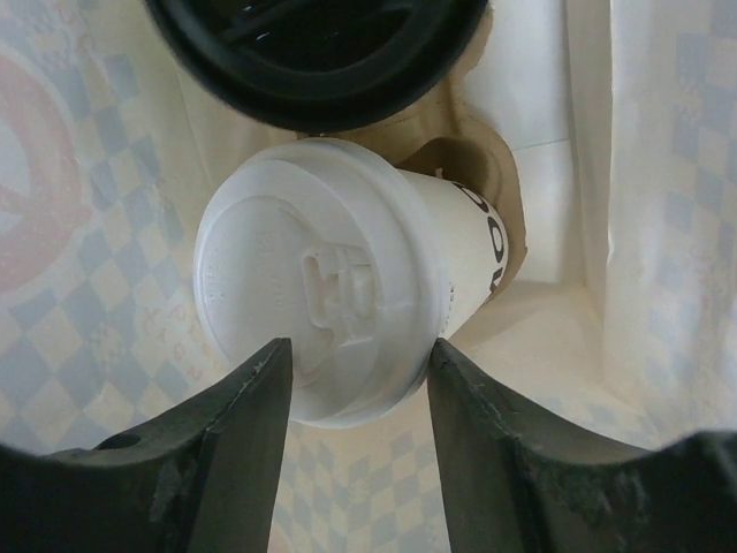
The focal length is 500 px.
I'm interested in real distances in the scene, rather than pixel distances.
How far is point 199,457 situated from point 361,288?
0.071 metres

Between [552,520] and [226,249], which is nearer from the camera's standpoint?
[552,520]

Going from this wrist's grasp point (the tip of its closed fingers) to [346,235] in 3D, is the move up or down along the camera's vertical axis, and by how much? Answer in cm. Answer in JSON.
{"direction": "up", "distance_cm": 3.1}

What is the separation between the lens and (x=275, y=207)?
13.7cm

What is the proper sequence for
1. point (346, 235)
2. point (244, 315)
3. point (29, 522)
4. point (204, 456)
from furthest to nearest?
point (244, 315)
point (346, 235)
point (204, 456)
point (29, 522)

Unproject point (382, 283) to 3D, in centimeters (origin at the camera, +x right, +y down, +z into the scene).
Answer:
(0.4, 0.2, 12.9)

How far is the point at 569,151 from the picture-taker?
0.263 metres

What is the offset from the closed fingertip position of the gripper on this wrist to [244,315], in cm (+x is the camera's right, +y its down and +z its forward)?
(-3.5, -0.8, 0.2)

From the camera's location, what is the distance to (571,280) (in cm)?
29.5

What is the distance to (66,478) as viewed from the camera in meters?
0.041

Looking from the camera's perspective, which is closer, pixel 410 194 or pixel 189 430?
pixel 189 430

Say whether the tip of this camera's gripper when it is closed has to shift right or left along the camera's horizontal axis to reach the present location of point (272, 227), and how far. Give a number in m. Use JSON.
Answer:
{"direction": "left", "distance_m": 0.024}

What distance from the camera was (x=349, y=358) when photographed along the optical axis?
137 mm

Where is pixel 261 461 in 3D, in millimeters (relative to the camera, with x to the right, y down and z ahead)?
(-21, 37, 98)

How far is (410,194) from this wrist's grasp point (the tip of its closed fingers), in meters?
0.047

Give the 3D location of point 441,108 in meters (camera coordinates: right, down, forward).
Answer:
(0.034, -0.077, 0.230)

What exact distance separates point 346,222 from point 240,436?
6.2cm

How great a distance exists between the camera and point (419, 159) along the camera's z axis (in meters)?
0.240

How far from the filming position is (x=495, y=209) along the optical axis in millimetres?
235

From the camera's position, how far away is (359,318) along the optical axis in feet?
0.441

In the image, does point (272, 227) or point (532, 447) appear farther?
point (272, 227)

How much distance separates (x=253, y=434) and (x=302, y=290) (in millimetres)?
53

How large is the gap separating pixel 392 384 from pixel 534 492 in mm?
84

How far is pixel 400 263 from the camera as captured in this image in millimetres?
132

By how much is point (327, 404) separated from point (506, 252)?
134mm

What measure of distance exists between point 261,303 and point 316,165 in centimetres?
4.4

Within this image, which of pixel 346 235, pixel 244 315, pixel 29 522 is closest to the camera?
pixel 29 522
